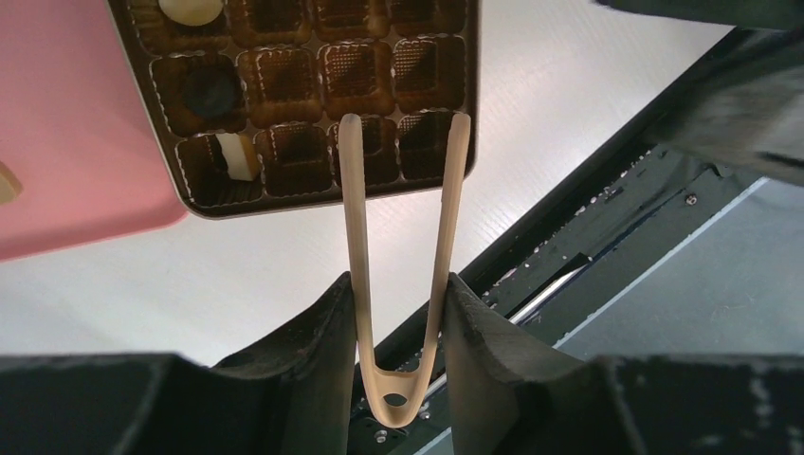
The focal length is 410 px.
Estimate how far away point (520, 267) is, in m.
0.384
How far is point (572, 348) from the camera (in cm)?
45.0
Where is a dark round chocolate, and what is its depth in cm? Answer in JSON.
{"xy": [210, 85], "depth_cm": 23.7}
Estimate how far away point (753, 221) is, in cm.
41.5
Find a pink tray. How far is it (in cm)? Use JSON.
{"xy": [79, 152], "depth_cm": 26.2}
